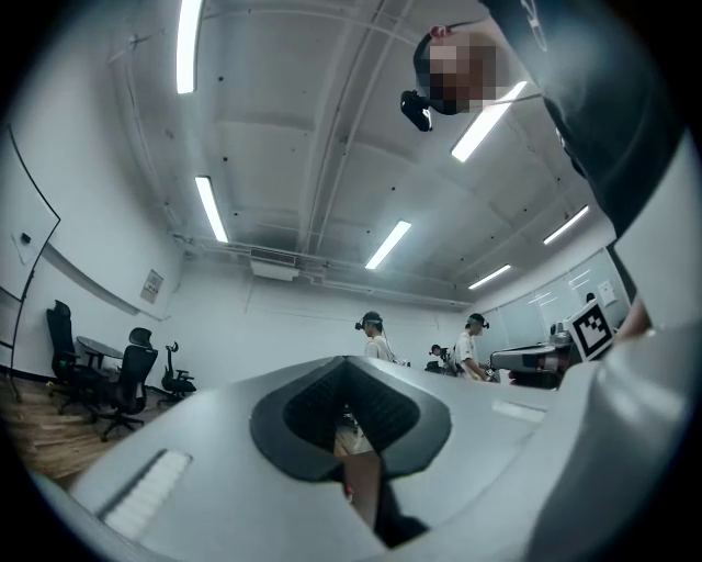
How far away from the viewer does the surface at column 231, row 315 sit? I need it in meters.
3.06
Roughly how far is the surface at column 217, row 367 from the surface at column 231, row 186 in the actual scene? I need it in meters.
3.37
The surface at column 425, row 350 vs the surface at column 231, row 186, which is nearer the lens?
surface at column 231, row 186
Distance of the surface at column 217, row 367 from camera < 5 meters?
Yep
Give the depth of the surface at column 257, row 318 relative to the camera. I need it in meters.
3.23
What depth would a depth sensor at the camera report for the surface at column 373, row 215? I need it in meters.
3.05
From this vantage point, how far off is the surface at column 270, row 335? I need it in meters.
3.18
